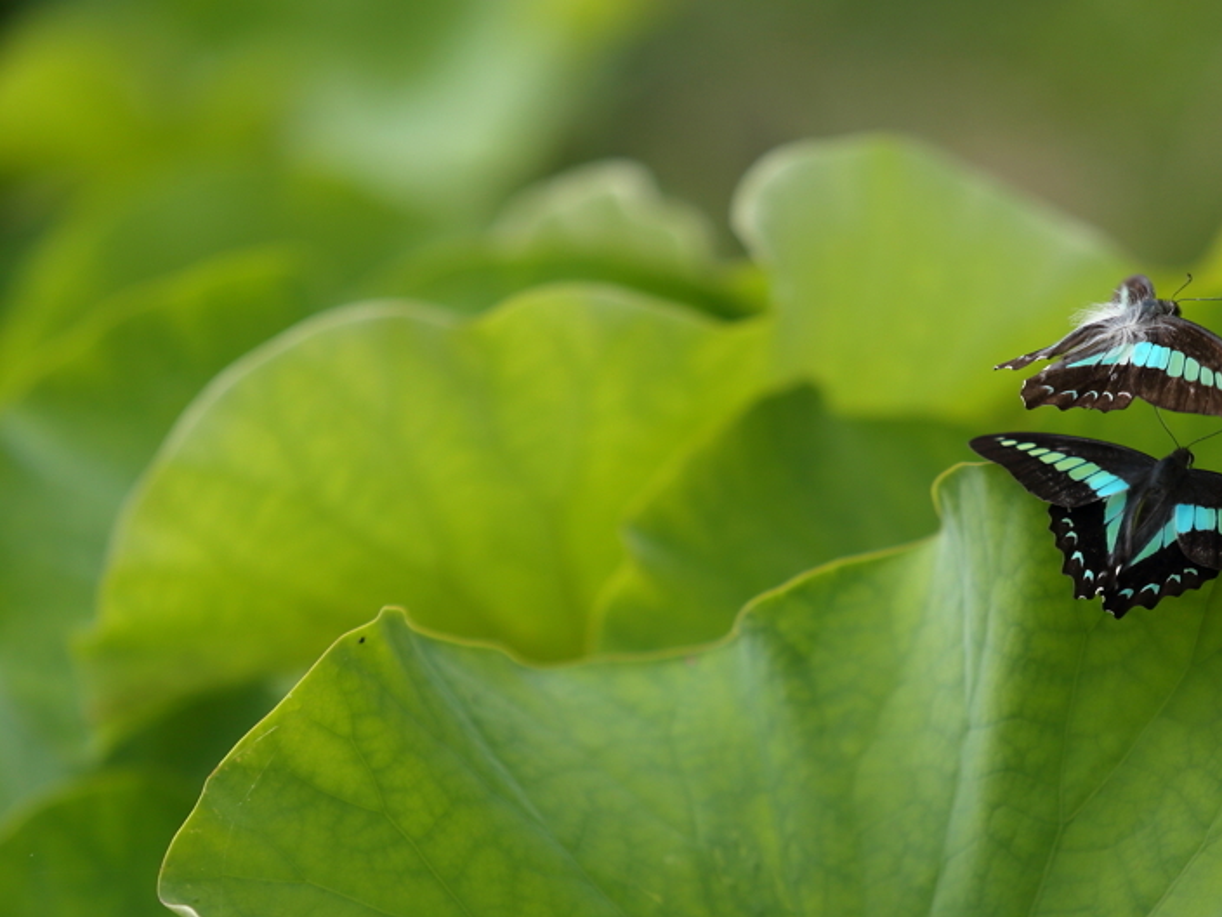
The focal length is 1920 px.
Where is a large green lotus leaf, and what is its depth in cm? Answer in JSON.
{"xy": [405, 485], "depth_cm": 45.0}
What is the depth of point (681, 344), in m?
0.44
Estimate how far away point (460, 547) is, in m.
0.46
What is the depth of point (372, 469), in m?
0.45
